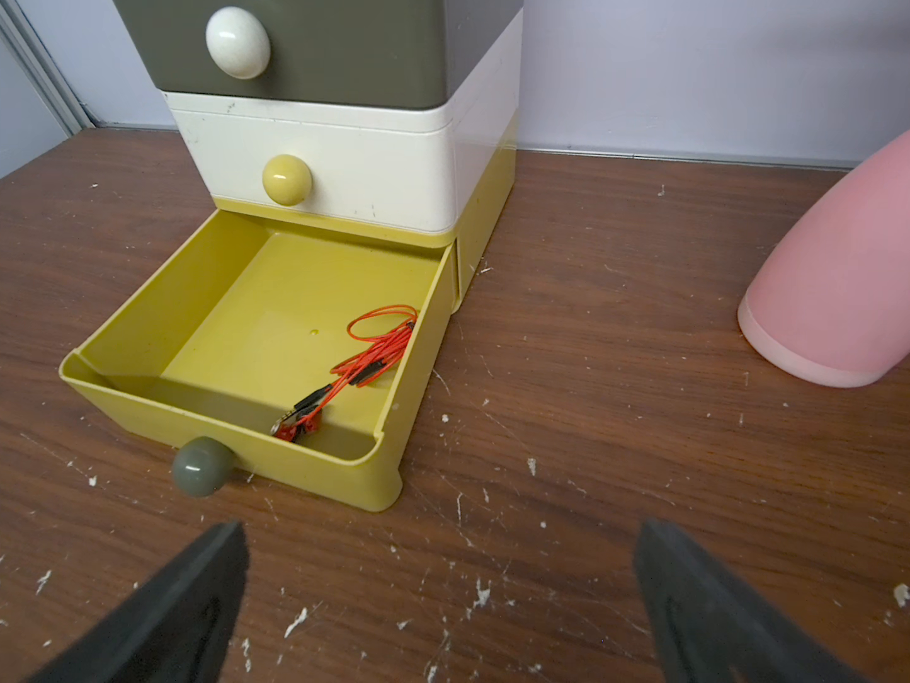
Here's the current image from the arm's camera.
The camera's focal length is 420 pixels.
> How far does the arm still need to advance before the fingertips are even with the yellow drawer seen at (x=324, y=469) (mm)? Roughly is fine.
Approx. 90 millimeters
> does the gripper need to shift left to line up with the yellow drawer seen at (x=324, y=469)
Yes
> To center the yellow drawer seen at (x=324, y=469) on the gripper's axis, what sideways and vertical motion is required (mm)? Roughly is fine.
Left by 51 millimeters; down by 71 millimeters
